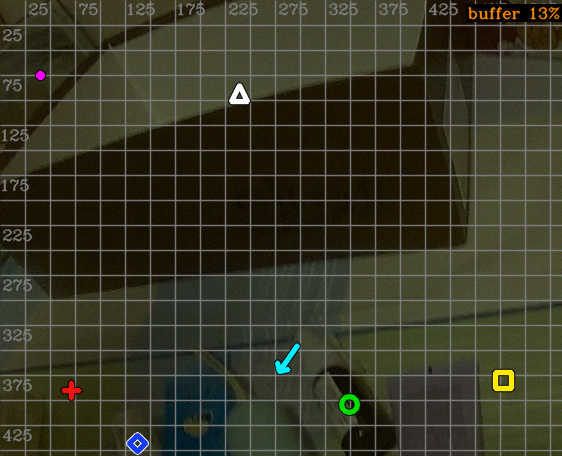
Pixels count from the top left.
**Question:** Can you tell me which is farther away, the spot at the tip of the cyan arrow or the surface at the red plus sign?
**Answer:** The surface at the red plus sign.

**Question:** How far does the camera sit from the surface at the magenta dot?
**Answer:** 26.8 inches.

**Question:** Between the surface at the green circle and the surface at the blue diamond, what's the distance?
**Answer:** 4.6 inches.

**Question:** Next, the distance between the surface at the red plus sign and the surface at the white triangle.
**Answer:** 12.9 inches.

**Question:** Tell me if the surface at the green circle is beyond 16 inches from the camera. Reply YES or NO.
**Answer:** NO.

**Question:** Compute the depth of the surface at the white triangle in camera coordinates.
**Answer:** 22.8 inches.

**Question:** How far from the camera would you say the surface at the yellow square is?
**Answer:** 10.0 inches.

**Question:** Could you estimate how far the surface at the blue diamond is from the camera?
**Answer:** 11.4 inches.

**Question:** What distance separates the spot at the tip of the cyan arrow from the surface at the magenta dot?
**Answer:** 21.7 inches.

